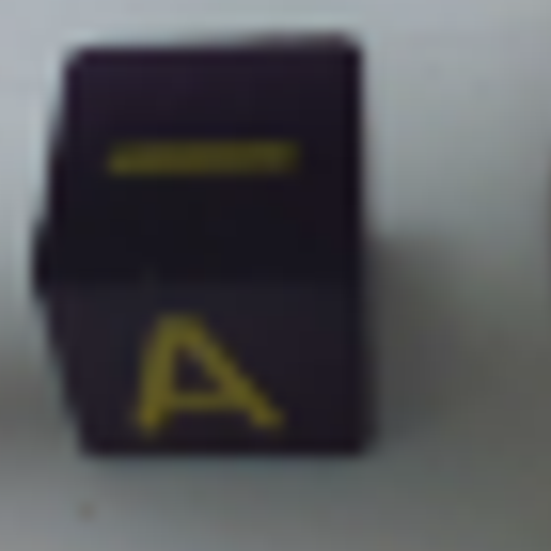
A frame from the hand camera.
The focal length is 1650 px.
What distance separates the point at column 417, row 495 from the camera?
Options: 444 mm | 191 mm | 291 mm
191 mm
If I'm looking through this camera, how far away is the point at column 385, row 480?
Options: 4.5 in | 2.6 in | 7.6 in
7.6 in
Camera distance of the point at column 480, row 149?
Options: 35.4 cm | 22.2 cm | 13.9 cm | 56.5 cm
22.2 cm
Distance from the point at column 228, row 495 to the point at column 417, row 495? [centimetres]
2.2 cm
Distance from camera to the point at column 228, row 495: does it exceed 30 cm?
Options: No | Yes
No
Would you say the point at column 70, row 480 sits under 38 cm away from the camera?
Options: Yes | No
Yes
